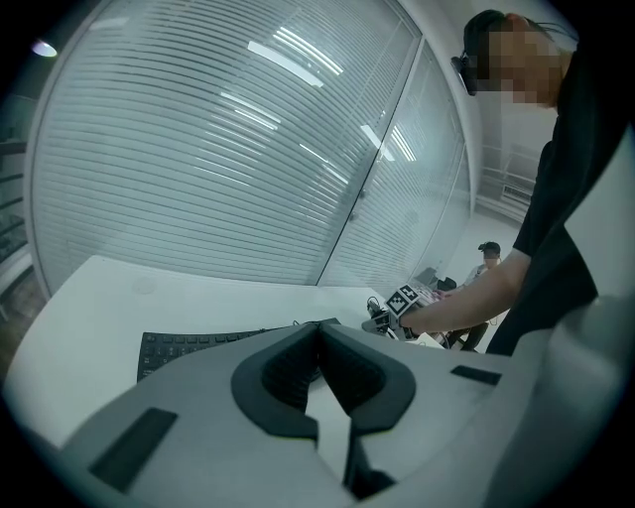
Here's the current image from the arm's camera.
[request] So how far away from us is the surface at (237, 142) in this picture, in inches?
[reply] 12.5 inches
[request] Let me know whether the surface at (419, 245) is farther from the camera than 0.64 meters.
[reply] yes
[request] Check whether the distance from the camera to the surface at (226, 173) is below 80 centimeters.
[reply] yes
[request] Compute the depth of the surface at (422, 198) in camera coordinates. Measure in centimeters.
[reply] 92.8 centimeters
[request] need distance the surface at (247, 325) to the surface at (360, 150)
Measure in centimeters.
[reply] 71.1 centimeters
